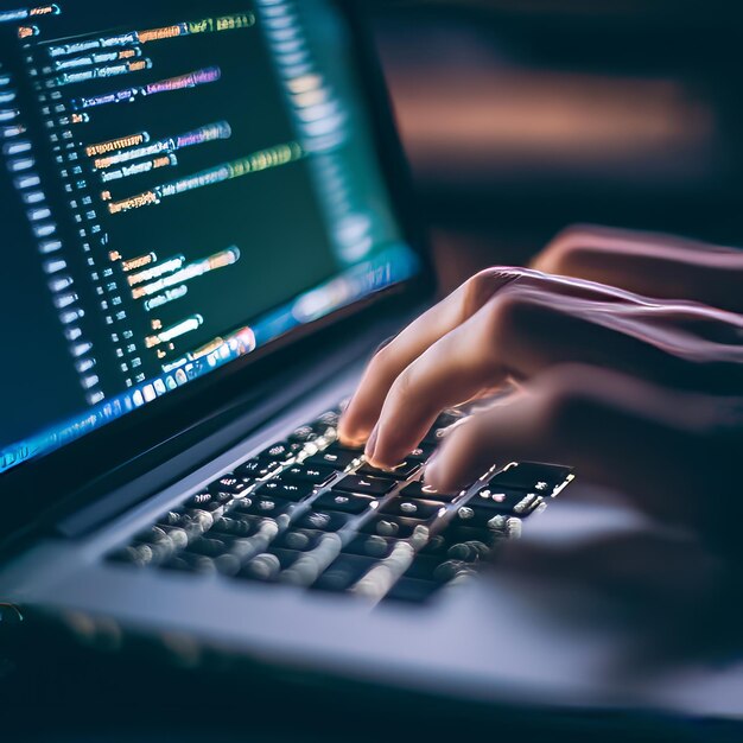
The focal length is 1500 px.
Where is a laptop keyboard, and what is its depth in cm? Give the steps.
Position in the image: (343, 521)
Edge pixels: (108, 557), (571, 478)
Span in the image = sqrt((571 - 108)**2 + (557 - 478)**2) = 470 px
True span ~ 15.1 cm
Distance from the camera = focal length * true span / span in the image = 1500 * 15.1 / 470 = 48.2 cm
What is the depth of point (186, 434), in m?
0.566
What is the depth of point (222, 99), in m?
0.611
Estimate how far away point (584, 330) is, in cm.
48.5
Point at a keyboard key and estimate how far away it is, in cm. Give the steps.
Position in the image: (532, 477)
Edge pixels: (488, 483), (571, 471)
Span in the image = sqrt((571 - 488)**2 + (483 - 471)**2) = 84 px
True span ~ 2.8 cm
Distance from the camera = focal length * true span / span in the image = 1500 * 2.8 / 84 = 50.0 cm
